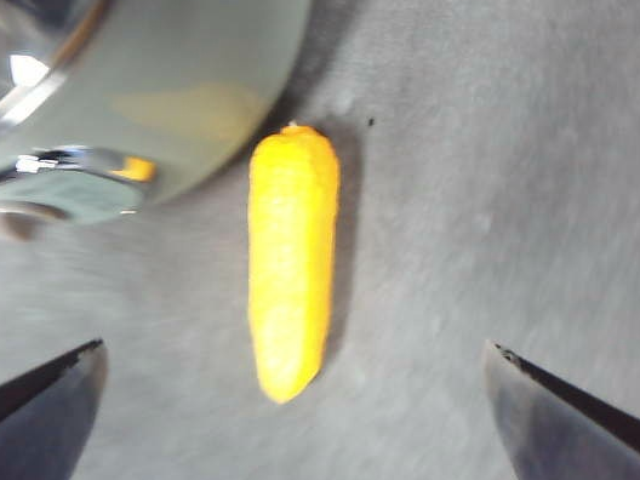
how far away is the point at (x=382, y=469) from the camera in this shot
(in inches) 10.7 inches.
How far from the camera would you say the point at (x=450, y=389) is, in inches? 10.3 inches.
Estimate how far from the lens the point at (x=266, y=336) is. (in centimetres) 26.7 centimetres.
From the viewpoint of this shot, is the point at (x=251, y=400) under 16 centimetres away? No.
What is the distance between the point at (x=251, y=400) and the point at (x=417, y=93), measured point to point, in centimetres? 18.6 centimetres.
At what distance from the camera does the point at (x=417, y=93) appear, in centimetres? 28.0 centimetres.
